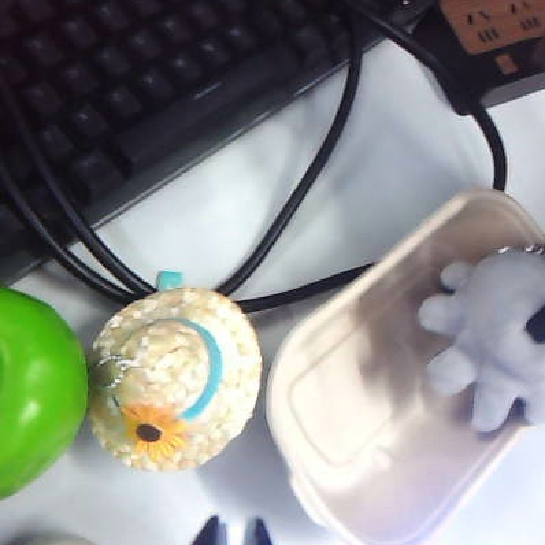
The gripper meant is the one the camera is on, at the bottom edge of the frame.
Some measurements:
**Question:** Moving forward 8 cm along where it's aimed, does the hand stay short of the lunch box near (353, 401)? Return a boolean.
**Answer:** true

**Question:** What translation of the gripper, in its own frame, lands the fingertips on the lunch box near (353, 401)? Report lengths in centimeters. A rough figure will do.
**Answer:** 4 cm right, then 13 cm down, then 18 cm forward

